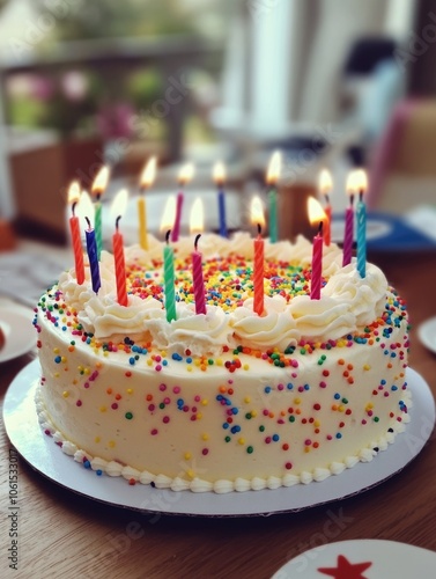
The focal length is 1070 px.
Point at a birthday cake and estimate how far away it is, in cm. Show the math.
Pixel: (222, 368)
Opposite edges: (42, 372), (406, 365)
Size in the image = sqrt((406 - 42)**2 + (372 - 365)**2) = 364 px
Actual size ~ 21.1 cm
Distance = focal length * actual size / size in the image = 1070 * 21.1 / 364 = 62.0 cm
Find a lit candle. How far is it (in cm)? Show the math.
Pixel: (258, 256)
Opposite edges: (257, 196), (259, 315)
Size in the image = sqrt((259 - 257)**2 + (315 - 196)**2) = 119 px
Actual size ~ 7.0 cm
Distance = focal length * actual size / size in the image = 1070 * 7.0 / 119 = 62.9 cm
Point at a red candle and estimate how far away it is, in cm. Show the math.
Pixel: (119, 247)
Opposite edges: (118, 192), (120, 305)
Size in the image = sqrt((120 - 118)**2 + (305 - 192)**2) = 113 px
Actual size ~ 6.7 cm
Distance = focal length * actual size / size in the image = 1070 * 6.7 / 113 = 63.4 cm
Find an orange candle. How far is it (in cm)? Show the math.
Pixel: (76, 233)
Opposite edges: (73, 182), (80, 284)
Size in the image = sqrt((80 - 73)**2 + (284 - 182)**2) = 102 px
Actual size ~ 6.7 cm
Distance = focal length * actual size / size in the image = 1070 * 6.7 / 102 = 70.3 cm
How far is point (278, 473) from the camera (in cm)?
61.9
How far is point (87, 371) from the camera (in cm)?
62.2
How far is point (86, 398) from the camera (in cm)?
62.9
